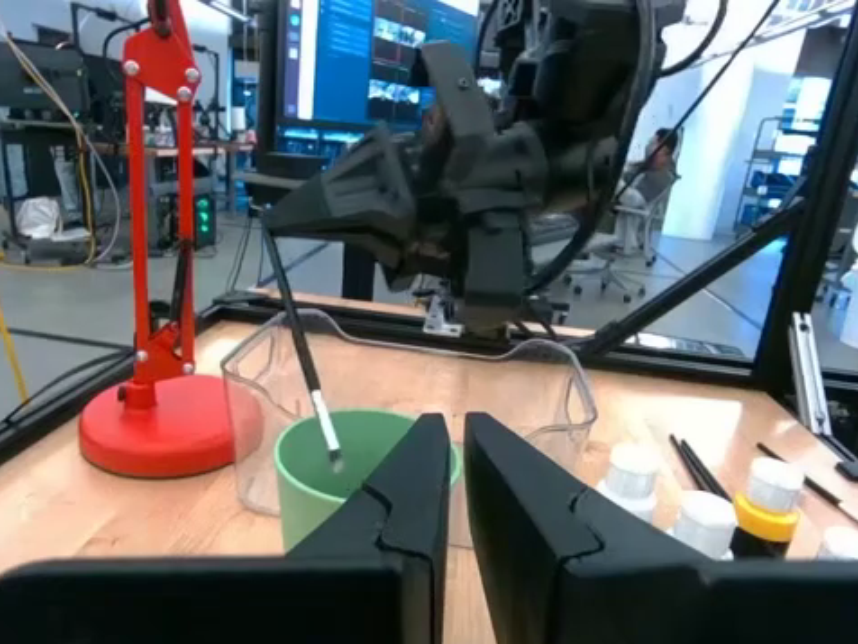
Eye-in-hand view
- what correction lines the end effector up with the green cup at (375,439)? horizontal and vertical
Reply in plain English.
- Just 2 cm left and 10 cm down.
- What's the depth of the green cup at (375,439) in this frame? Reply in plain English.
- It's about 30 cm away.
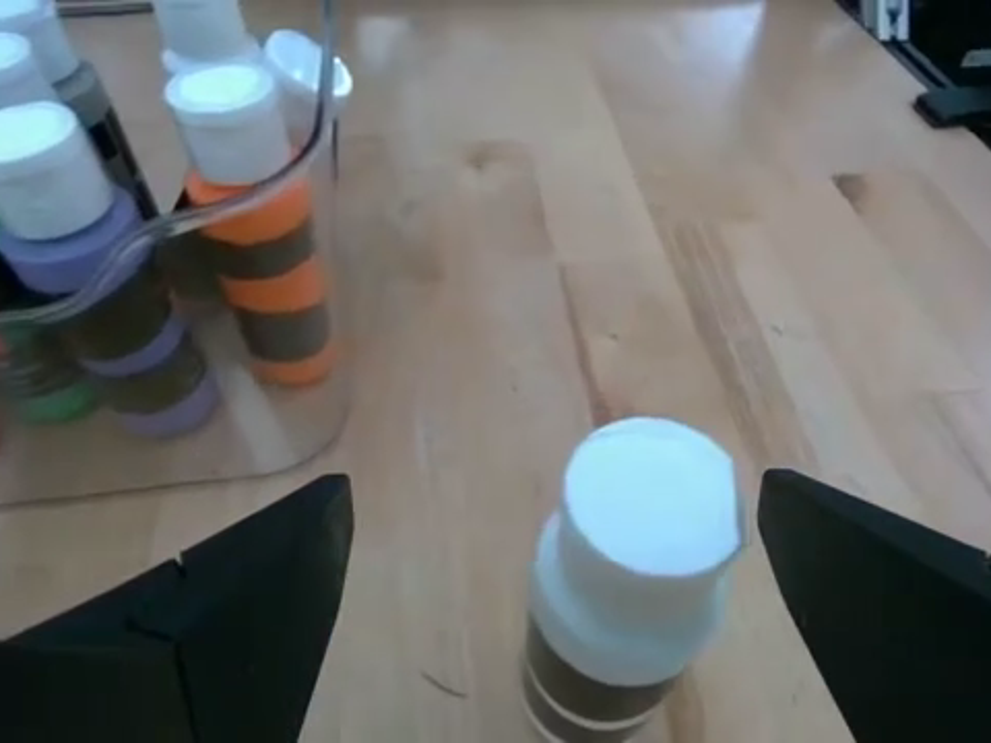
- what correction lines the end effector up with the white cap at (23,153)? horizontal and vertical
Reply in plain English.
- Just 12 cm left and 5 cm up.
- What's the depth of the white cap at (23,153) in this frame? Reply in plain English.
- It's about 15 cm away.
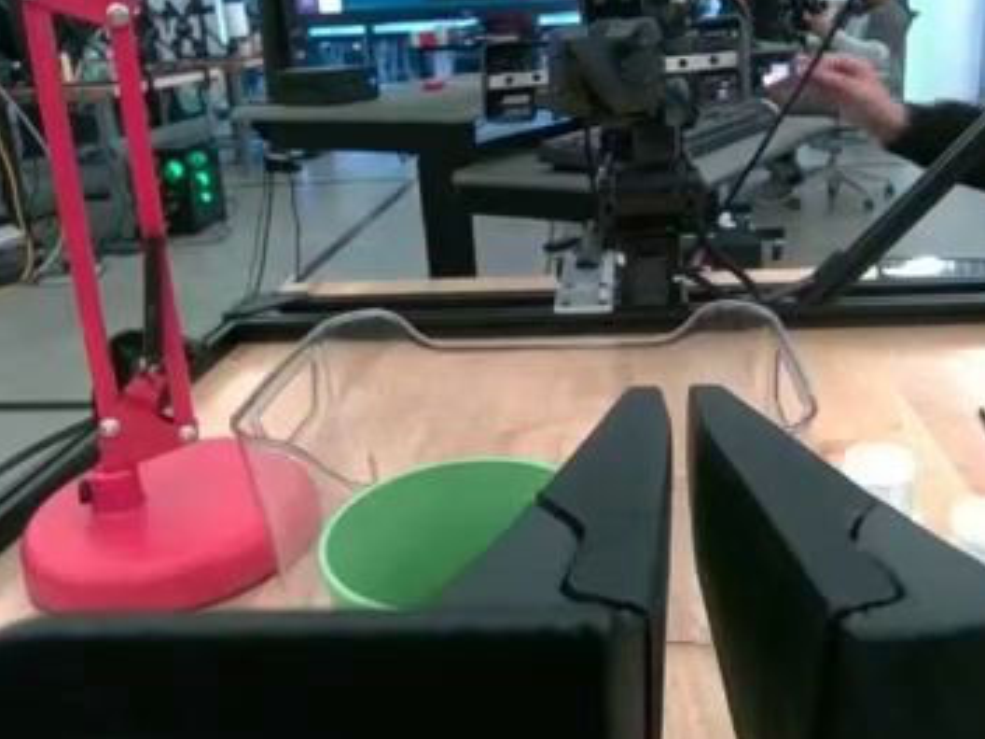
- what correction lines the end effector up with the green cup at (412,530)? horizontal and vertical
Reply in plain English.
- Just 7 cm left and 13 cm down.
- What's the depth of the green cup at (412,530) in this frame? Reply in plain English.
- It's about 30 cm away.
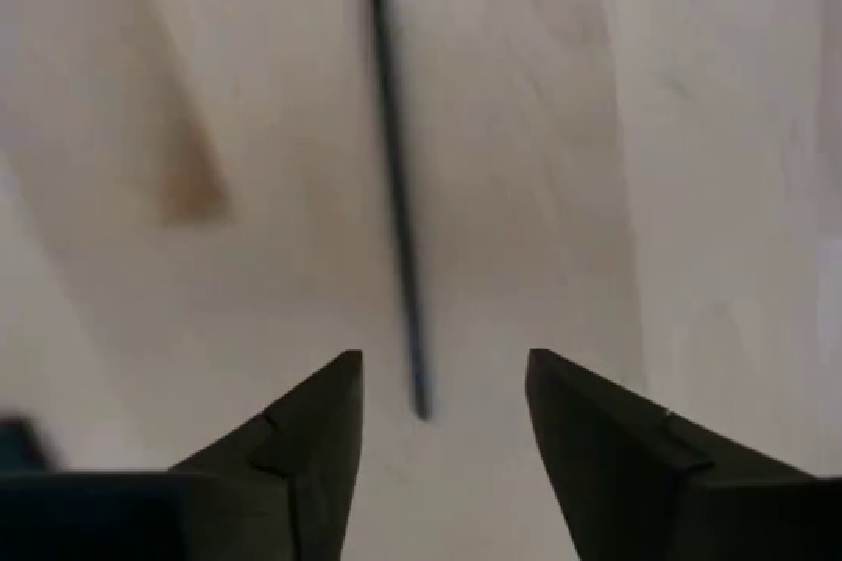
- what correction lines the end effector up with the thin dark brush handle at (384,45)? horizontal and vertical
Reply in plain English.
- Just 1 cm left and 7 cm up.
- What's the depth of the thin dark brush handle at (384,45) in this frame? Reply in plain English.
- It's about 11 cm away.
